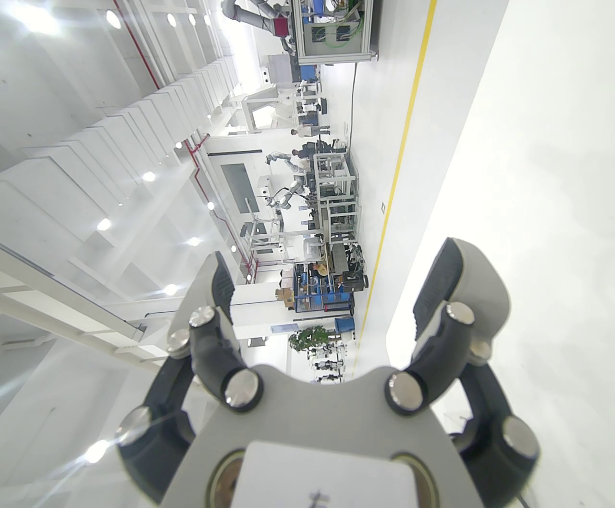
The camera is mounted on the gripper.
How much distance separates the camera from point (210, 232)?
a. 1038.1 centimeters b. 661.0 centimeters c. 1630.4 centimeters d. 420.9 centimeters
b

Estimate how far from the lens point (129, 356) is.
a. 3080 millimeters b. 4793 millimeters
b

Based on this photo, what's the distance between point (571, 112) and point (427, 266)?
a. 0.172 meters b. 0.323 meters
b

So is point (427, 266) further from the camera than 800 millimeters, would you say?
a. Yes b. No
b

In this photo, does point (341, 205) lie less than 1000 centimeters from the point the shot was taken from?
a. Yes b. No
a

